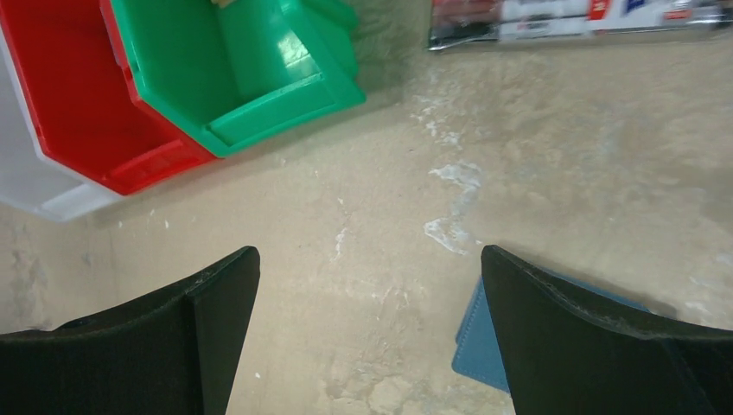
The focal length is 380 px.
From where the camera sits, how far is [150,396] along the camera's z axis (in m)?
0.077

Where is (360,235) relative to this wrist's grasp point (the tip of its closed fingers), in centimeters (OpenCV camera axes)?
(-0.7, 0.0, 12.0)

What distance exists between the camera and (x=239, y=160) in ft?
0.996

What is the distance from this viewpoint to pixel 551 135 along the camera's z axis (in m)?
0.208

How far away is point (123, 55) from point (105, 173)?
0.121 metres

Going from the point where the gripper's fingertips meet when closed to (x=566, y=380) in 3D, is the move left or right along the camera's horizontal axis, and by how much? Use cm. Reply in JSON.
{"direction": "right", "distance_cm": 4.6}

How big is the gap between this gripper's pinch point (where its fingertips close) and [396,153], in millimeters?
114

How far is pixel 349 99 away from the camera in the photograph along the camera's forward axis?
22.3cm

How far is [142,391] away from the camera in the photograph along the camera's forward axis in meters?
0.074

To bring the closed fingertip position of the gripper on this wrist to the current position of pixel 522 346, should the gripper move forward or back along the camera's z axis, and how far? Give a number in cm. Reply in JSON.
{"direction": "back", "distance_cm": 4.1}

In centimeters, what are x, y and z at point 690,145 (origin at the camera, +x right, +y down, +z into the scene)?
(15.7, -3.4, 18.4)

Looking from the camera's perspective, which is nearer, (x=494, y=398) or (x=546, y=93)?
(x=546, y=93)

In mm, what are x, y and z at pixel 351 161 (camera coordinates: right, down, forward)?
(-16, -37, 262)

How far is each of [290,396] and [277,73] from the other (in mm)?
268

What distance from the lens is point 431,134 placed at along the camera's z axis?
236 millimetres

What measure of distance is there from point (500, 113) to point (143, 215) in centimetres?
34.0

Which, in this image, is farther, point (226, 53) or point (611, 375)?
point (226, 53)

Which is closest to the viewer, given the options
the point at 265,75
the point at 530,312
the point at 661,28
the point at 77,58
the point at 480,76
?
the point at 530,312

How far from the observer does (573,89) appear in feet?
0.656

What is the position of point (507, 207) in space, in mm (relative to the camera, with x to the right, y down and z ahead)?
(80, -4, 225)

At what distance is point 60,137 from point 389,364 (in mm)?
303

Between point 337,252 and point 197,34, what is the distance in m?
0.185

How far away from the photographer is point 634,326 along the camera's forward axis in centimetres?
7.0

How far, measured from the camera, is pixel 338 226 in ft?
0.906

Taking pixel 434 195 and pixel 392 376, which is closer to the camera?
pixel 434 195

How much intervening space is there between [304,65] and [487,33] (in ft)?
0.403

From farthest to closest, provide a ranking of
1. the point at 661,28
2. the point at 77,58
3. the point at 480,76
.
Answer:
the point at 77,58 → the point at 480,76 → the point at 661,28
